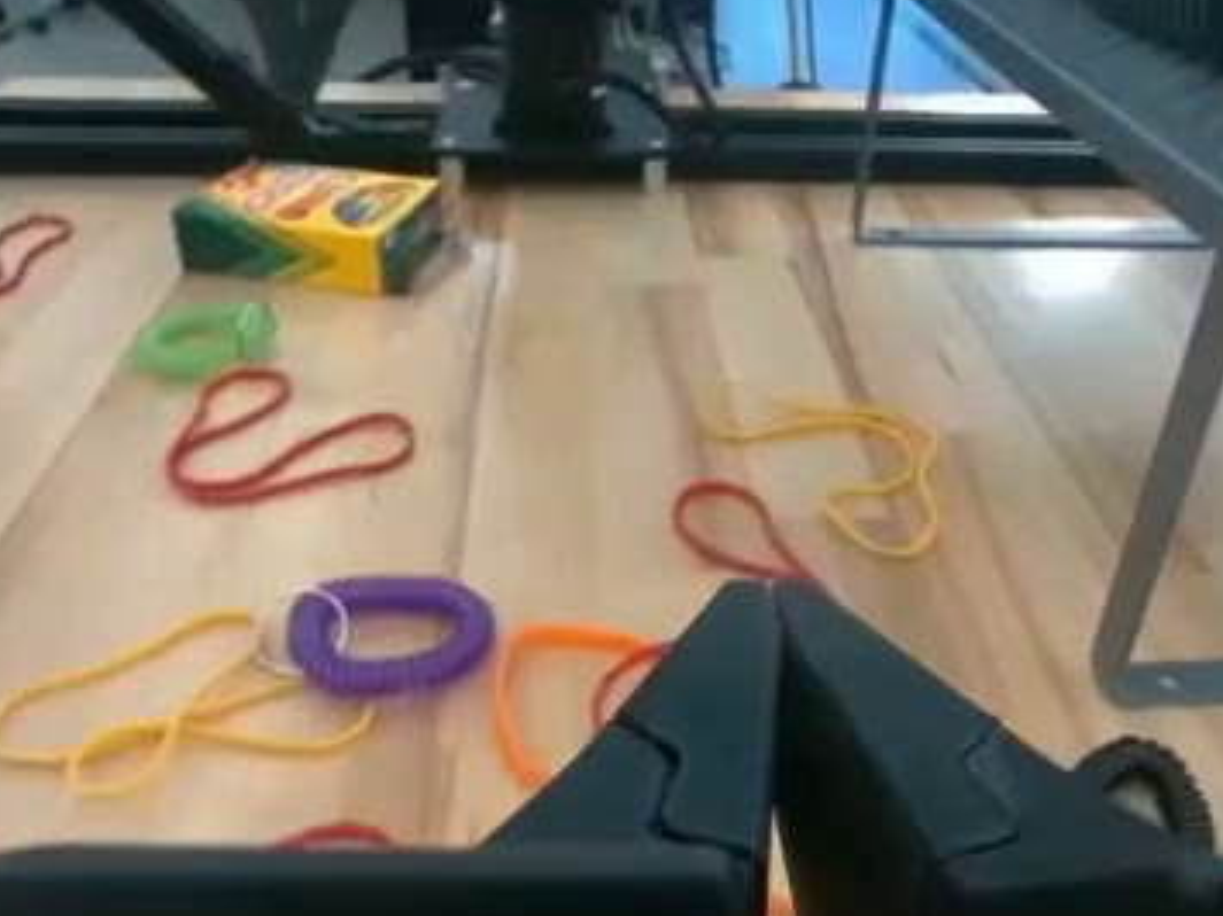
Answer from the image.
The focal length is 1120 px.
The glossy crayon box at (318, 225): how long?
Maybe 111 mm.
